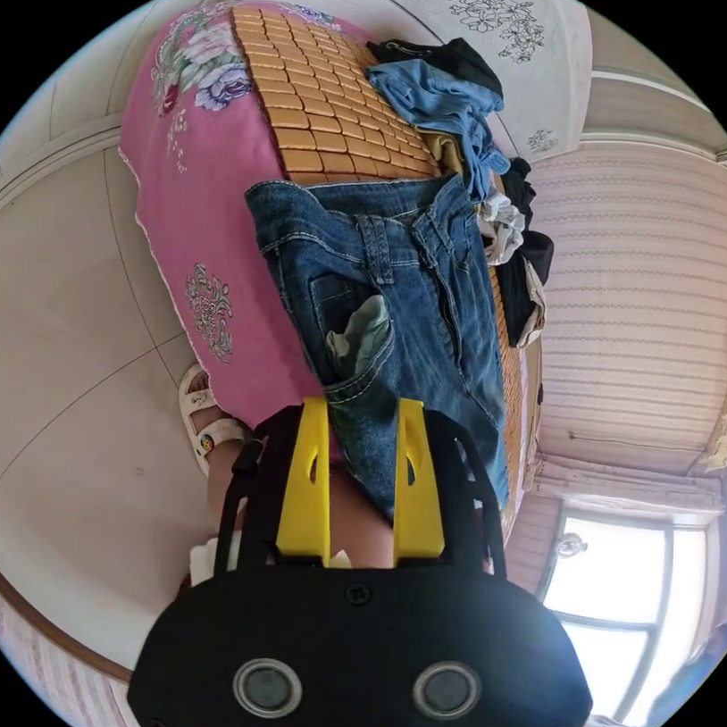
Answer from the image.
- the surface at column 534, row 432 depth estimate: 145cm
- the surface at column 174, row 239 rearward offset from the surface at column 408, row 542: 19cm
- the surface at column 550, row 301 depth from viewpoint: 151cm
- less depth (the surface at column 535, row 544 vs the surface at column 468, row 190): the surface at column 468, row 190
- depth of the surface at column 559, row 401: 172cm
